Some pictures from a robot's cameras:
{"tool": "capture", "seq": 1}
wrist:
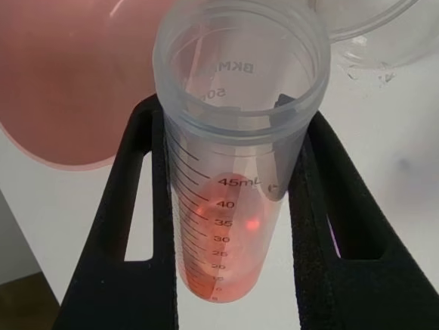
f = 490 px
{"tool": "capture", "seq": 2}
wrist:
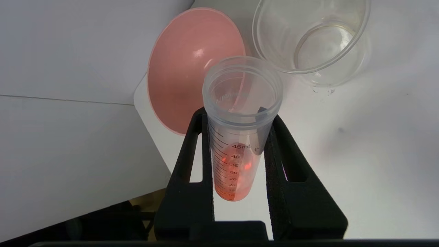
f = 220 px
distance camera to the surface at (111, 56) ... 13in
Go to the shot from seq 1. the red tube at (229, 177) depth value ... 4in
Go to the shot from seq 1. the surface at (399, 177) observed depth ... 10in
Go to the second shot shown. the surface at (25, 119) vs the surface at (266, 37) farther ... the surface at (25, 119)
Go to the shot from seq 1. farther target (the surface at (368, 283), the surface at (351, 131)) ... the surface at (351, 131)
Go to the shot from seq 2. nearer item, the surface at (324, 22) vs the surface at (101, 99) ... the surface at (324, 22)
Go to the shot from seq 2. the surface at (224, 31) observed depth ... 10in
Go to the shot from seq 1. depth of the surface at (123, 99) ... 12in
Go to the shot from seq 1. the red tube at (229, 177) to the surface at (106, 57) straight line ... 9in
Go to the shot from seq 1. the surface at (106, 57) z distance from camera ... 12in
